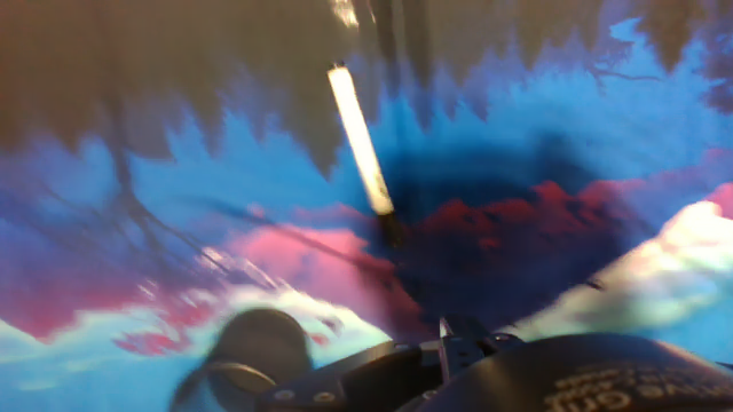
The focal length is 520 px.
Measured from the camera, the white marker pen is forty centimetres away.
